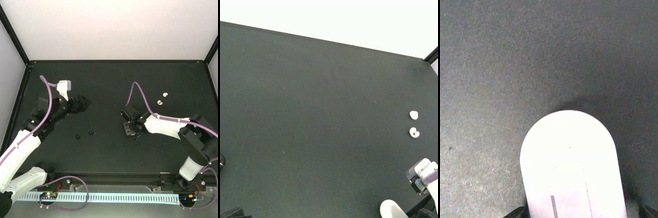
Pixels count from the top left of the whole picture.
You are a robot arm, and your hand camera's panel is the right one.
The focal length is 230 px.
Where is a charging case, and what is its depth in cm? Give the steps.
Position in the image: (569, 159)
Endpoints: (522, 175), (617, 160)
Apparent size = sqrt((617 - 522)^2 + (175 - 160)^2) = 96 px
Real size: about 3.9 cm
Depth = focal length * real size / apparent size = 230 * 3.9 / 96 = 9.3 cm
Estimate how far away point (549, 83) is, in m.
0.107
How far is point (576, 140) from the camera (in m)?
0.094
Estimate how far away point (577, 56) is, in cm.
10.6
